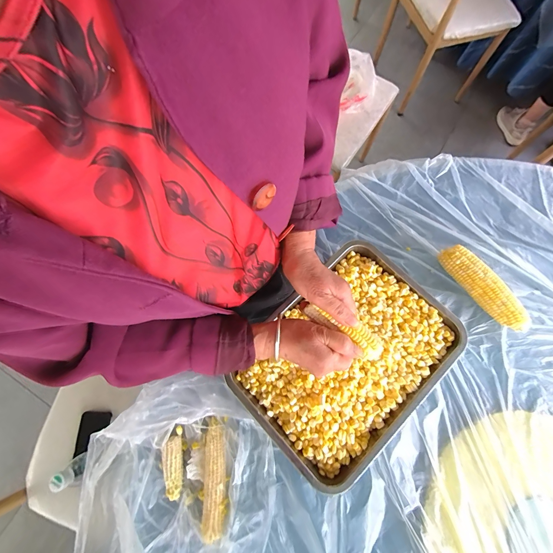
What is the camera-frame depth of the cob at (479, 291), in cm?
50.1
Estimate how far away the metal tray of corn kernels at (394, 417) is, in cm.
48.0
